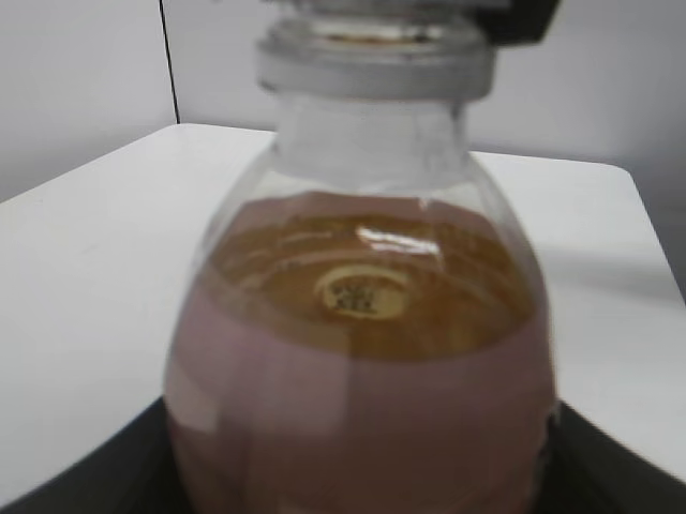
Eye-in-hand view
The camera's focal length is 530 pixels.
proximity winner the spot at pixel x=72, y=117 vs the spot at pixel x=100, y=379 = spot at pixel x=100, y=379
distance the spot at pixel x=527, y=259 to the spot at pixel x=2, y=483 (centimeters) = 33.7
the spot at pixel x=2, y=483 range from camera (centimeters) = 21.1
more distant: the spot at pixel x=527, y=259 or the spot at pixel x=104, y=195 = spot at pixel x=104, y=195
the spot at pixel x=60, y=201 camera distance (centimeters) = 47.8
